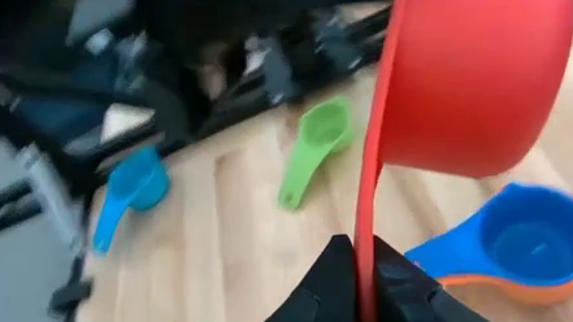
### What distance is the blue cup located at column 533, row 244 from the camera at? Report lengths in centimeters. Round it. Just the number.
32

### What depth would a depth sensor at the camera report for the point at column 337, row 291? Report lengths in centimeters. Round it. Just the number.
7

### Which is nearer to the camera, would you say: the point at column 350, row 252 or the point at column 278, row 321?
point at column 278, row 321

